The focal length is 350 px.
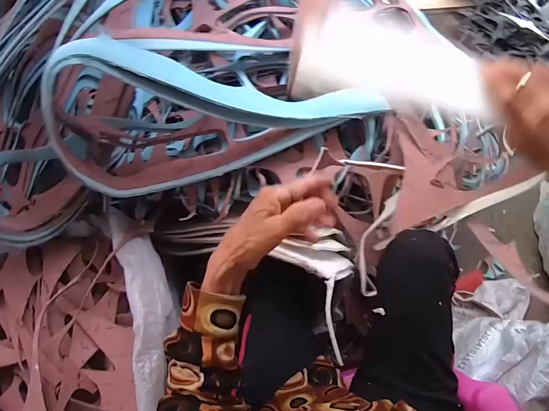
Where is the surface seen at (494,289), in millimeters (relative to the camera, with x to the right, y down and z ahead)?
(595, 257, 818)

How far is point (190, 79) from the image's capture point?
417mm

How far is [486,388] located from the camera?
1.140 feet

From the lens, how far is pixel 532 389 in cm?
31.6

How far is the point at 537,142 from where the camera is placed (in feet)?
0.758

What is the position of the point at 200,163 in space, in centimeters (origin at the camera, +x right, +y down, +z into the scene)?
(-11.8, -6.1, 53.1)

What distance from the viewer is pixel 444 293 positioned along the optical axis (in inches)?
16.12

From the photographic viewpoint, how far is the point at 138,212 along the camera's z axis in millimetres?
562

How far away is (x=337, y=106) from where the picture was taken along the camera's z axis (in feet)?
1.777

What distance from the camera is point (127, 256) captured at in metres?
0.454

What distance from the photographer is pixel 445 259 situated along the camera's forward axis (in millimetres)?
416

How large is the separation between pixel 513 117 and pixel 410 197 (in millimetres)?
328

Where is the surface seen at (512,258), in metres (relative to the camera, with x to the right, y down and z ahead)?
(0.471, 0.121, 0.582)

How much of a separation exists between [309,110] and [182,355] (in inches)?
15.39

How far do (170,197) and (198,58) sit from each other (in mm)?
296

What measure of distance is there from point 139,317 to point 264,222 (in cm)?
22.9
